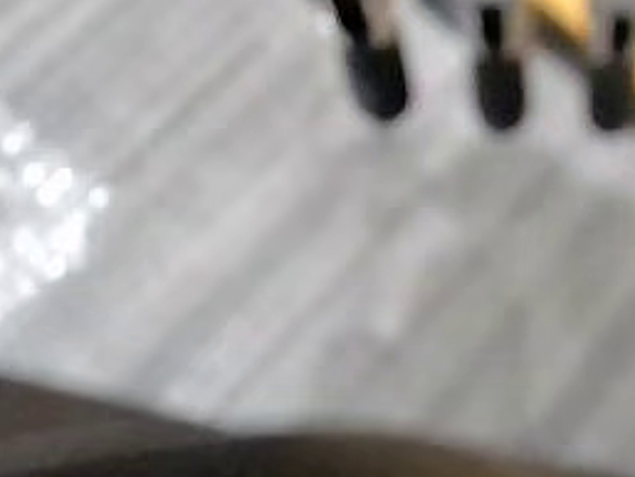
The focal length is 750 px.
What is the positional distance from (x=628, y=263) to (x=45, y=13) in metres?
0.52

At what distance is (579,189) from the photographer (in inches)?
22.10

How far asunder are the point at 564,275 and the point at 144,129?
1.147 feet

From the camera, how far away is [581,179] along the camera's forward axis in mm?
563

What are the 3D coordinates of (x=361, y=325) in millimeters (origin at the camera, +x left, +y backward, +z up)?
(-34, -573, -65)

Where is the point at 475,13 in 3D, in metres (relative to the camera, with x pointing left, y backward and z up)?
(-0.029, -0.139, 0.042)

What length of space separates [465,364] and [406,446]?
0.48 metres

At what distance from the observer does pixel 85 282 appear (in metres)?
0.62

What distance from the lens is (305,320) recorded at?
582mm

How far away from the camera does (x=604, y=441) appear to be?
51.7 cm

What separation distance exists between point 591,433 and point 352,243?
233mm

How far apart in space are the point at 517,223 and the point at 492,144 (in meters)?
0.07

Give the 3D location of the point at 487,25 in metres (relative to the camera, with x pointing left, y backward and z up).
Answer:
(-0.033, -0.143, 0.041)

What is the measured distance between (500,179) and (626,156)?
10.4 cm

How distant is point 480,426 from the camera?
1.761 feet

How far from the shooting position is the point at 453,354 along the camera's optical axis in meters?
0.55

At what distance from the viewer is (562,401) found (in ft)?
1.73

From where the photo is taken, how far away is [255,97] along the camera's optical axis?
2.093 ft
